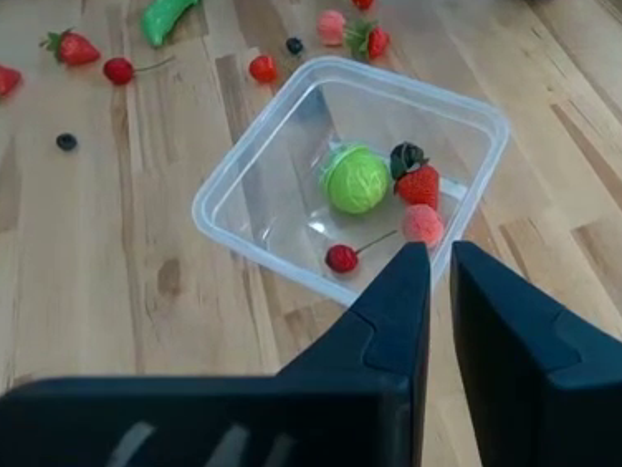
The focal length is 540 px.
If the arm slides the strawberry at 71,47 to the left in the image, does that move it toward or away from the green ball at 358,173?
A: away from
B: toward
A
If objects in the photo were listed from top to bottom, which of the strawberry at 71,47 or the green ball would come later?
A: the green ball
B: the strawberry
A
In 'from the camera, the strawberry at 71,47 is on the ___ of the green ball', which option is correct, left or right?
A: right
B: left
B
